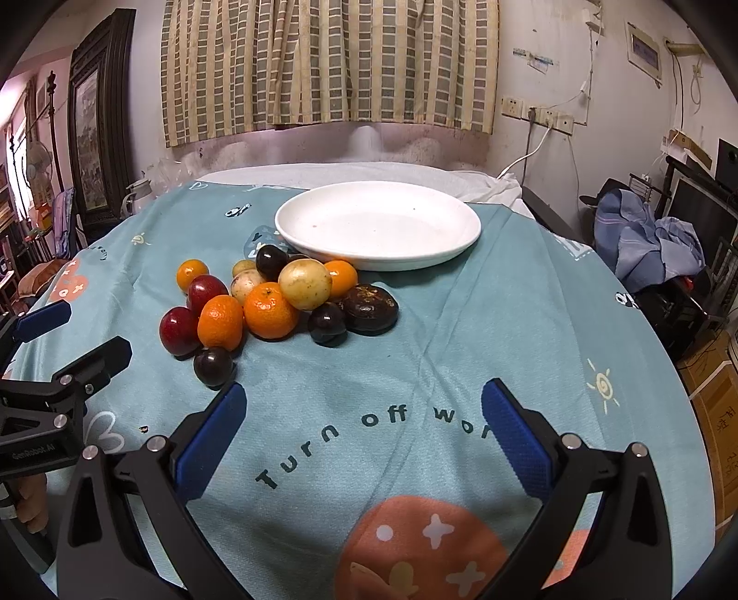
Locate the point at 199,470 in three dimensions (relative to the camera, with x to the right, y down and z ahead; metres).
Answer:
(-0.048, 0.049, 0.061)

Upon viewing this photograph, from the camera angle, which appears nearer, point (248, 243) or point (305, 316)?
point (305, 316)

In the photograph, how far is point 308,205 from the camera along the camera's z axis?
15.52 inches

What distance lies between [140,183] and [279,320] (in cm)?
110.5

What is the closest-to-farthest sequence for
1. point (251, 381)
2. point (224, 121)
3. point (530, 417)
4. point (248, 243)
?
1. point (530, 417)
2. point (251, 381)
3. point (248, 243)
4. point (224, 121)

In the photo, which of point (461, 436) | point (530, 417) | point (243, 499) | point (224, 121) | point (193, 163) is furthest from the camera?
point (193, 163)

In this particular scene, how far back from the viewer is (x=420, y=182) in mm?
543

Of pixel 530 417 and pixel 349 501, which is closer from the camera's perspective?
pixel 530 417

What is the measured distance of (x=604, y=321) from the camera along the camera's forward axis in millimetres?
221

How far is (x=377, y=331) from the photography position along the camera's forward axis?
22.5 cm

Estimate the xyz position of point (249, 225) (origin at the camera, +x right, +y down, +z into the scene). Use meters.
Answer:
(-0.167, -0.110, 0.375)

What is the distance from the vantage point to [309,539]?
9.9 cm

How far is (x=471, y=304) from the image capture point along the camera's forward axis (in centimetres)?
23.9

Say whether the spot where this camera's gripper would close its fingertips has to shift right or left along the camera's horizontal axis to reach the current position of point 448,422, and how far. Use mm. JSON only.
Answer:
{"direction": "right", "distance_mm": 48}

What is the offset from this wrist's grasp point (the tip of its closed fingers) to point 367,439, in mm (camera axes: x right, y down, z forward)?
(0, 42, 18)

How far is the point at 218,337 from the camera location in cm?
18.6

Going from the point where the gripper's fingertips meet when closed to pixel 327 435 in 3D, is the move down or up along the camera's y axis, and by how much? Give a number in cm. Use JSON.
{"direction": "down", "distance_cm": 4.0}

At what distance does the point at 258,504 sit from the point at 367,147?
118.8 cm

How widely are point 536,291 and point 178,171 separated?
1.375m

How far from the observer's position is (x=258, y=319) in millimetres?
203

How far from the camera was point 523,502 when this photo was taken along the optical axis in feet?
0.344

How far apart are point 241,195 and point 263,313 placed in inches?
14.96

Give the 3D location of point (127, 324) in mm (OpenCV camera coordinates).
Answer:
(-251, 24, 221)

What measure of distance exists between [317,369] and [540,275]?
0.771 feet

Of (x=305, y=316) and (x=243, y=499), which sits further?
(x=305, y=316)

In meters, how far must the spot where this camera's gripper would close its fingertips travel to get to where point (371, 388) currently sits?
0.054

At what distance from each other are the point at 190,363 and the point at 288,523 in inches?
5.92
